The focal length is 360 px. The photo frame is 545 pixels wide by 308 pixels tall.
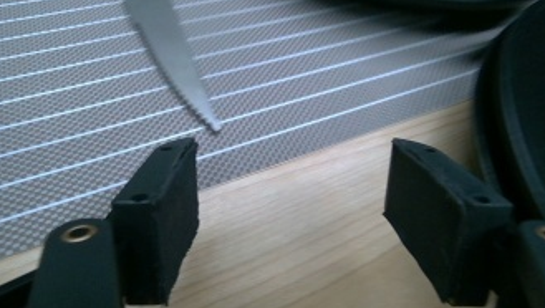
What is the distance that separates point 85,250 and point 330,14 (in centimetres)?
17.0

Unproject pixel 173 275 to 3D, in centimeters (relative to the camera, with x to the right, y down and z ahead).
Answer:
(-2.1, 2.5, 7.4)

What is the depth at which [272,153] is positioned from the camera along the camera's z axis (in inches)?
5.39

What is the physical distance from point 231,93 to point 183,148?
0.230ft

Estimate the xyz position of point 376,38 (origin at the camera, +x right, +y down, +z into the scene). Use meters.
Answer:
(0.052, -0.058, 0.182)

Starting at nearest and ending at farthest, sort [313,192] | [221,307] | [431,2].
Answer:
[221,307] → [313,192] → [431,2]

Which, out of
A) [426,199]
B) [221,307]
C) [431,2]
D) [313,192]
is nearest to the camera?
[426,199]

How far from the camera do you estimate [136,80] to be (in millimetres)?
148

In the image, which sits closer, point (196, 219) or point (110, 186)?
point (196, 219)

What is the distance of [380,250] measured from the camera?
122mm

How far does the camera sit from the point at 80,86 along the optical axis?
0.143m

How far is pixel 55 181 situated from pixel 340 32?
143 mm

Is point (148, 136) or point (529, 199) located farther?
point (148, 136)

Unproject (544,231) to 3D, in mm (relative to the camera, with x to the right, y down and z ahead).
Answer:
(49, 14, 66)

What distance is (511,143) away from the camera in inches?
4.15

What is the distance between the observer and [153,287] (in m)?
0.068

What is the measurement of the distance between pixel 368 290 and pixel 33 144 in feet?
0.413

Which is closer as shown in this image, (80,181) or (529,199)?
(529,199)

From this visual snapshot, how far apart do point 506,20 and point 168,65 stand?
0.187m

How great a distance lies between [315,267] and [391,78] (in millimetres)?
97

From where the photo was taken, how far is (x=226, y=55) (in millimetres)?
162

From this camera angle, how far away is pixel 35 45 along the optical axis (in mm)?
152

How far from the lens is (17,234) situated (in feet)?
0.359
